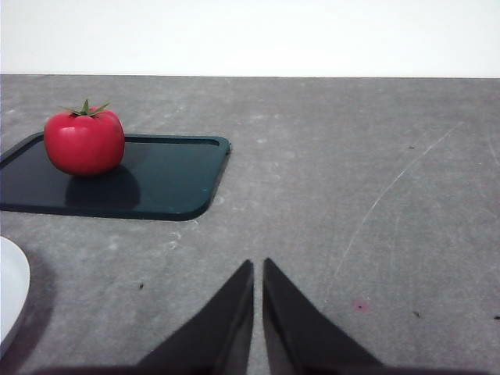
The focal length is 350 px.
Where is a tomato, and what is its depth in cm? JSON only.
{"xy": [85, 141], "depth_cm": 34.6}
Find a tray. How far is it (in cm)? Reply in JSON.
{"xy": [163, 183], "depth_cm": 37.0}
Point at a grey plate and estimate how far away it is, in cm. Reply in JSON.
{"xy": [12, 292], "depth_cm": 25.4}
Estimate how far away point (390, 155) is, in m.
0.416
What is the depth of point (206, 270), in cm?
27.5
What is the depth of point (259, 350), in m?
0.218
